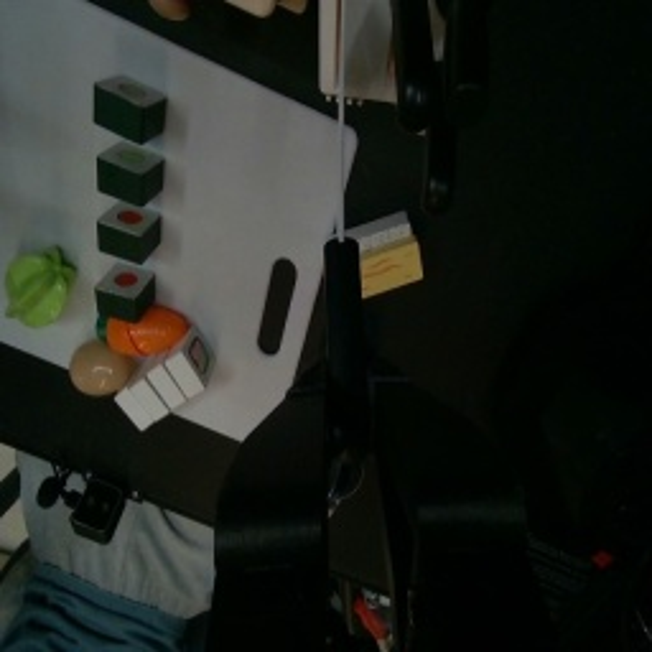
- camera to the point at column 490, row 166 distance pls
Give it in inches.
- 11.9 in.
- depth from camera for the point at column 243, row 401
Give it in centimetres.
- 41.8 cm.
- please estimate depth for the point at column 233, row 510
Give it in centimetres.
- 7.2 cm.
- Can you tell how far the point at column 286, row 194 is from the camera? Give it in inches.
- 12.8 in.
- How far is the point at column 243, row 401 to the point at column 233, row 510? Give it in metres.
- 0.354 m.
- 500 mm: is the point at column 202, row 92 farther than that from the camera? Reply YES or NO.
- NO.
